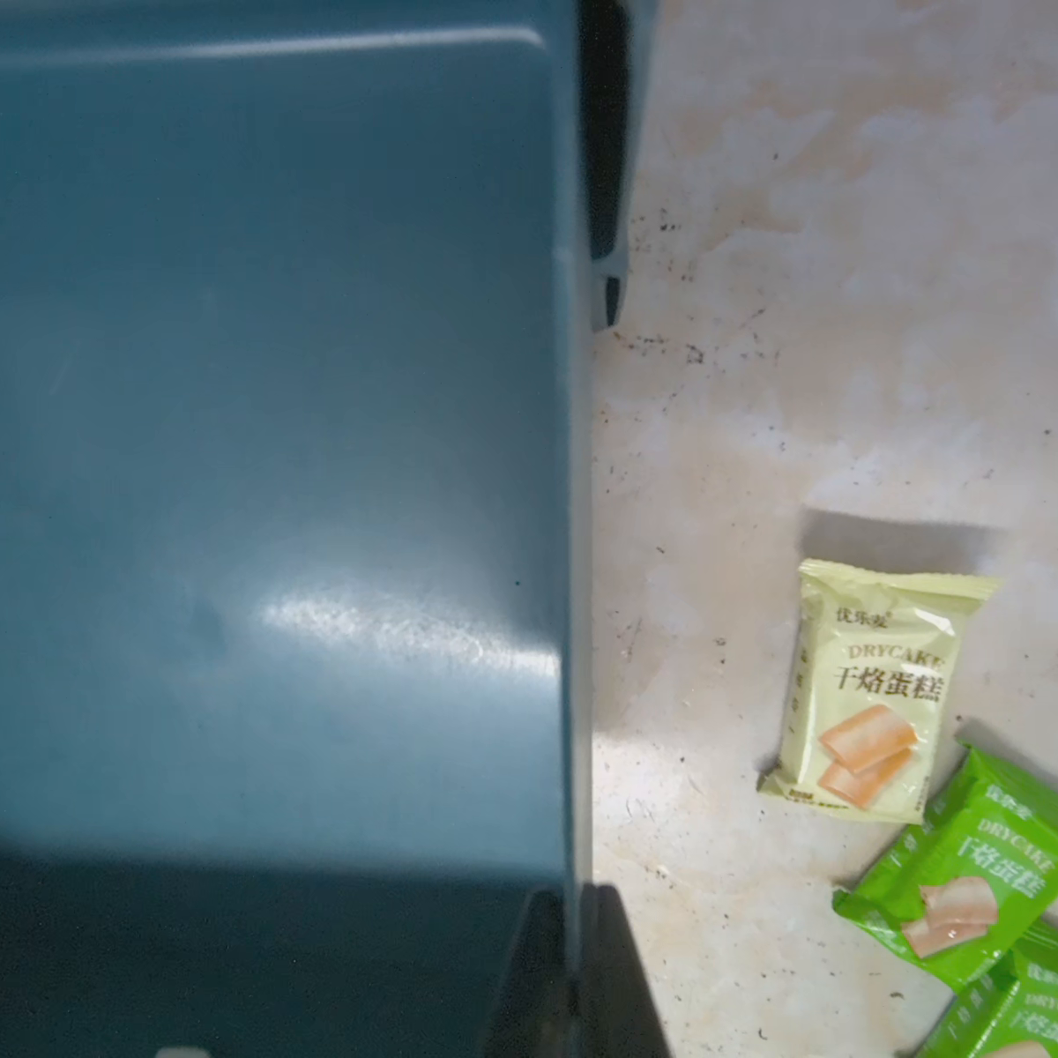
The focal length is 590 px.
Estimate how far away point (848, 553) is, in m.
0.188
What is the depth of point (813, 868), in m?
0.216
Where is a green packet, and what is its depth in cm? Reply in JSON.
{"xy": [969, 875], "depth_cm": 19.4}
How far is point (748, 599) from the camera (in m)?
0.195
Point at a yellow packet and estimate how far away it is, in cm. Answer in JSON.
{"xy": [881, 622], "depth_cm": 17.8}
